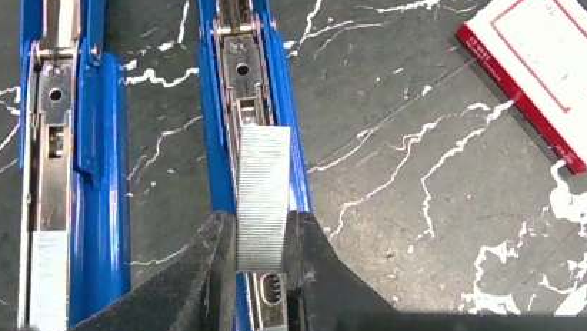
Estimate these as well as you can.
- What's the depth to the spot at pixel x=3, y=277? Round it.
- 22 cm.
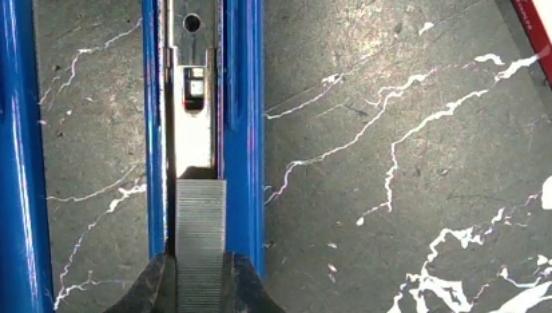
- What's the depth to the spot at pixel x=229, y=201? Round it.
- 16 cm.
